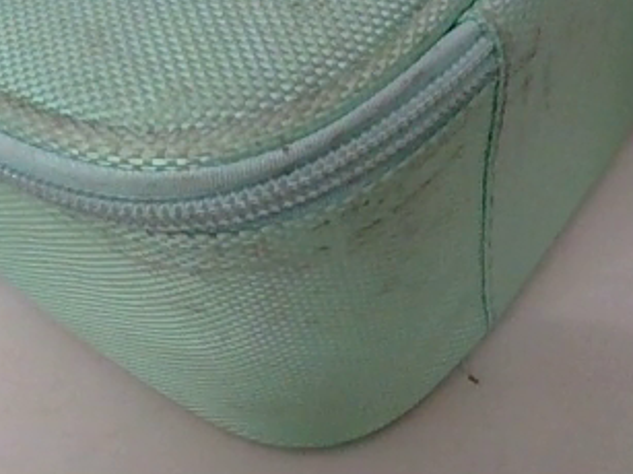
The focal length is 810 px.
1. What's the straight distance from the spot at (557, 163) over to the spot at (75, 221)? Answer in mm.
The Euclidean distance from the spot at (557, 163) to the spot at (75, 221) measures 92 mm.
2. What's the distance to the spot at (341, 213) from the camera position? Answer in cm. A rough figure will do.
The spot at (341, 213) is at a depth of 10 cm.
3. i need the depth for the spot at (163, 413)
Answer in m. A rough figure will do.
The depth of the spot at (163, 413) is 0.17 m.
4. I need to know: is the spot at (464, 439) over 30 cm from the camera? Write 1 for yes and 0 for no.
0
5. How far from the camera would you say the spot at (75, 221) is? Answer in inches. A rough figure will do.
Measured from the camera, the spot at (75, 221) is 4 in away.
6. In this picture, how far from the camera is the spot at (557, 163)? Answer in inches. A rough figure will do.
In this image, the depth of the spot at (557, 163) is roughly 6 in.
